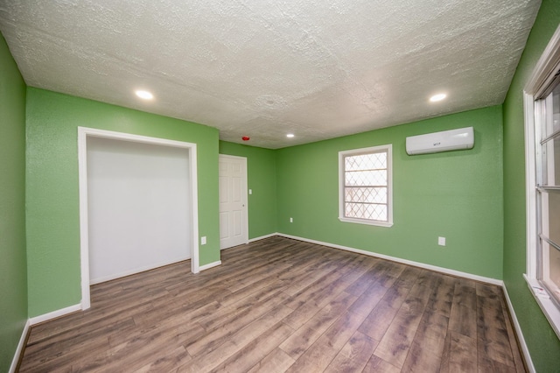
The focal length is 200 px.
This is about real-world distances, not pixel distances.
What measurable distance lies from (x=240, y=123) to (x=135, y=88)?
1409 millimetres

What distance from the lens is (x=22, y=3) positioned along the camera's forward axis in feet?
3.53

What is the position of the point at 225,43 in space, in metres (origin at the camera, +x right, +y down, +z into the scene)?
(-0.38, -1.00, 1.38)

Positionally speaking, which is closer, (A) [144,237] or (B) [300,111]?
(B) [300,111]

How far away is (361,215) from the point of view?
12.7 feet

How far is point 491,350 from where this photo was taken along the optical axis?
1552 millimetres

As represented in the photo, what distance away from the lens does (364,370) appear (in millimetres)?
1407

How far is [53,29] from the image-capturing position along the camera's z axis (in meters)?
1.25

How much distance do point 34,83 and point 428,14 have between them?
3.29 m

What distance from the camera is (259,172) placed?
4945 millimetres

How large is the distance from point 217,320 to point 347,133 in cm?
355

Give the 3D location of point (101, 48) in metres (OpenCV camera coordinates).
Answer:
(-1.30, -1.00, 1.43)

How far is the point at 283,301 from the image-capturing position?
7.42 ft

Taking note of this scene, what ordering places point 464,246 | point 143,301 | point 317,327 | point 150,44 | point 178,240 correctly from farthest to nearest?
1. point 178,240
2. point 464,246
3. point 143,301
4. point 317,327
5. point 150,44

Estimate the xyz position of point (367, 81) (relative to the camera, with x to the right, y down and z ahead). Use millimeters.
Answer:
(843, -1013, 1906)

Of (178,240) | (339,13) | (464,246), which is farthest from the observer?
(178,240)

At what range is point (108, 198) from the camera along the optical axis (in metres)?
2.88

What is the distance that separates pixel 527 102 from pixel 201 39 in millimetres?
2340

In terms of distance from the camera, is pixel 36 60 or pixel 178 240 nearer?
pixel 36 60

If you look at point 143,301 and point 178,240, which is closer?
point 143,301

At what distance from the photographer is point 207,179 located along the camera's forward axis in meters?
3.23

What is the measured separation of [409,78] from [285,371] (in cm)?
264

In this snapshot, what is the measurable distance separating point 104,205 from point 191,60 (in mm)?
2561
